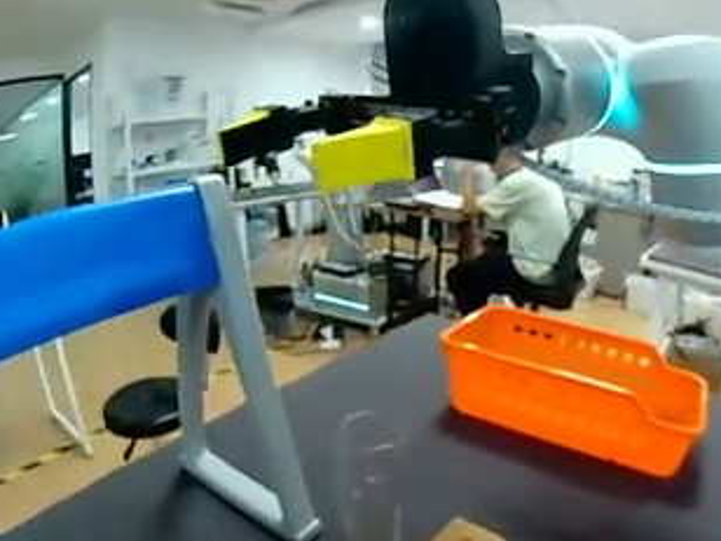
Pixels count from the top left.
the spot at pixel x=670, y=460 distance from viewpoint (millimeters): 384
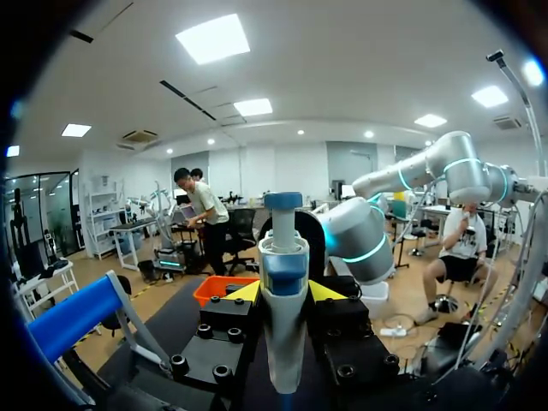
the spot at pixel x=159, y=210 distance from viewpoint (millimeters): 2483
